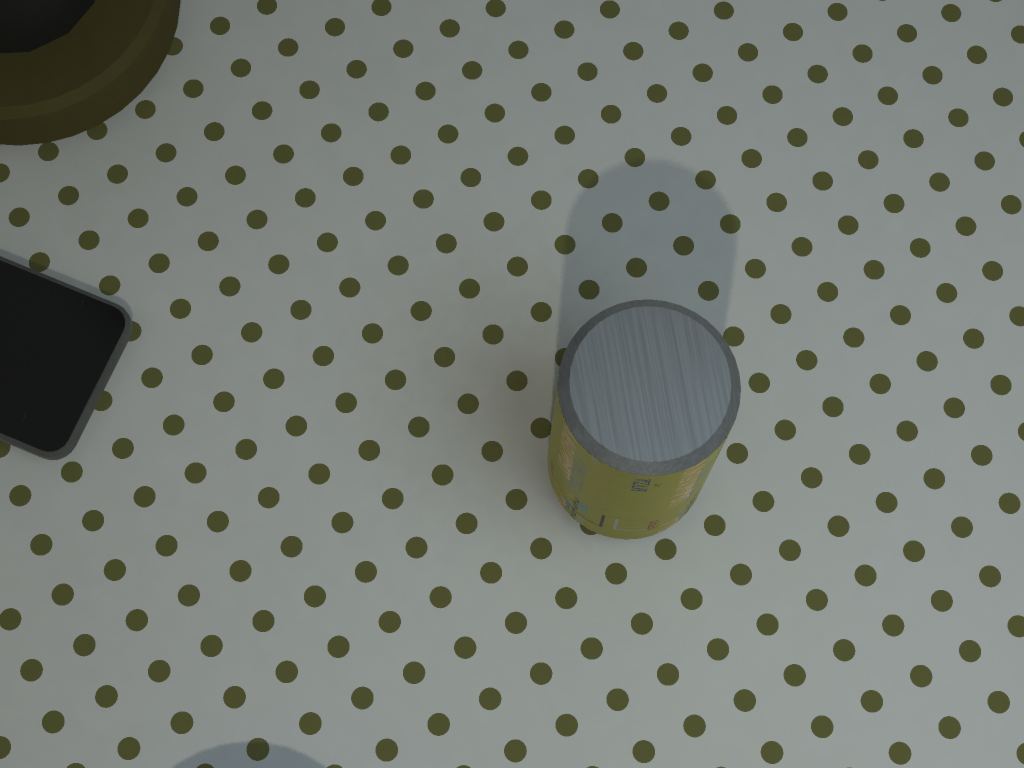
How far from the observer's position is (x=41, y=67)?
2.565ft

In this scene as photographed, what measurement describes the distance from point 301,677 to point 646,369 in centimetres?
20.3

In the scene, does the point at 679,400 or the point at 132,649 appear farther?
the point at 132,649

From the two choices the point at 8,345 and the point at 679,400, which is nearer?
the point at 679,400

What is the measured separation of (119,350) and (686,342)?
0.257 meters

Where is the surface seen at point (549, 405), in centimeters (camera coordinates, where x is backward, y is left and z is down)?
(-77.9, -1.6, 0.9)

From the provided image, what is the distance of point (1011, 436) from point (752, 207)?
5.85 inches

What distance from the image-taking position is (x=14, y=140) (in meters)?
0.800

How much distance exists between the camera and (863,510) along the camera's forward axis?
76.8cm

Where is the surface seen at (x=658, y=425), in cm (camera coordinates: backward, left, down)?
(-65.1, -5.2, 1.5)

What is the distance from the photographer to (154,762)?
2.413 ft

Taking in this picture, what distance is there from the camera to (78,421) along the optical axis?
766 millimetres

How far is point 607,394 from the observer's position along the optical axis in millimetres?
654

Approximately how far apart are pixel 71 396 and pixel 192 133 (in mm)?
131

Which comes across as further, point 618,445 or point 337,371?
point 337,371

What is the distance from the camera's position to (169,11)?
80.5 centimetres

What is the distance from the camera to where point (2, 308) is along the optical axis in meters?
0.779
